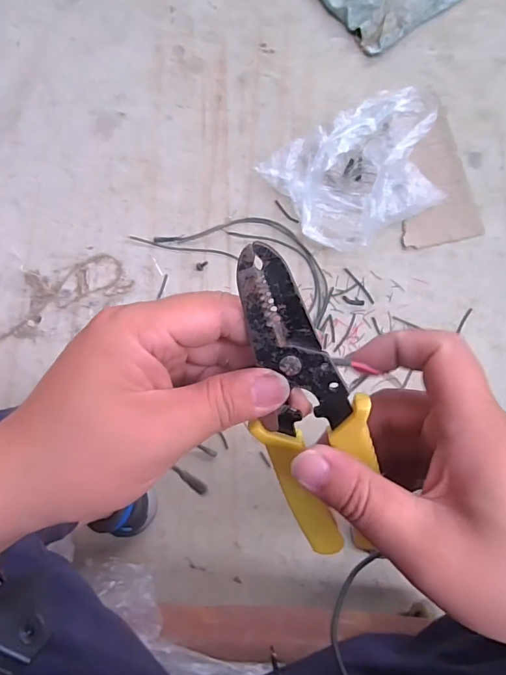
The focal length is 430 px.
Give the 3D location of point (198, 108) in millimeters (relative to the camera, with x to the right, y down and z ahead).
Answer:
(-105, -436, 812)

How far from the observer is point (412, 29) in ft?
2.799

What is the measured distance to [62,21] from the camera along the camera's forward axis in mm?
854

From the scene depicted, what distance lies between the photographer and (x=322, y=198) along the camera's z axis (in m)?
0.792

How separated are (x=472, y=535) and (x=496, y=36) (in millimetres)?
1100

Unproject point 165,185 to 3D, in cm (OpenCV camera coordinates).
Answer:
(-16.3, -28.4, 79.3)

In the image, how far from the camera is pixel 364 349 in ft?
0.646

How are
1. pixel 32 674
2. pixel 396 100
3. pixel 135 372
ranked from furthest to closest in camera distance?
pixel 396 100 > pixel 32 674 > pixel 135 372

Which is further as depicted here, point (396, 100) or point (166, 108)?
point (166, 108)

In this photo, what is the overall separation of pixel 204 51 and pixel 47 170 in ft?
1.248

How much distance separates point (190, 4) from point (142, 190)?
404 millimetres

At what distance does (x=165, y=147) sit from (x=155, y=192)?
88mm

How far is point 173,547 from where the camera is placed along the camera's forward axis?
2.306 ft

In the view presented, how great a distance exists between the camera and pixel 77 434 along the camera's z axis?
147mm

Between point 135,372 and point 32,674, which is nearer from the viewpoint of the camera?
point 135,372

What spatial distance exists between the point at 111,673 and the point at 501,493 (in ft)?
1.160

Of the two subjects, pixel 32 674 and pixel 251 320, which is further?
pixel 32 674

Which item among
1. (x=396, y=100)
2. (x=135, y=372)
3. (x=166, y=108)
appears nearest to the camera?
(x=135, y=372)

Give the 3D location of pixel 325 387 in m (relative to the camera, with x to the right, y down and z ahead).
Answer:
(0.030, 0.021, 0.179)

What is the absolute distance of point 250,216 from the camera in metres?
0.796

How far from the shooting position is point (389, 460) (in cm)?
22.0

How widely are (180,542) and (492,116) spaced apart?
3.275 ft

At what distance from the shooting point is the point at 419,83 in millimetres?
862
